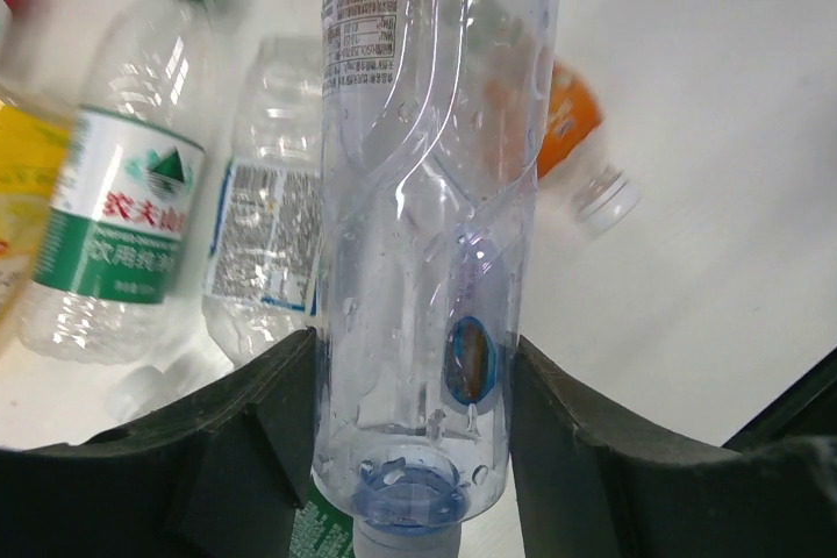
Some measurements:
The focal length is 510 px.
To grasp the green label at [108, 262], the gripper must open about 0.036 m.
Going straight from the bottle at [94, 314] to the green label at [108, 262] covers 0.027 m.
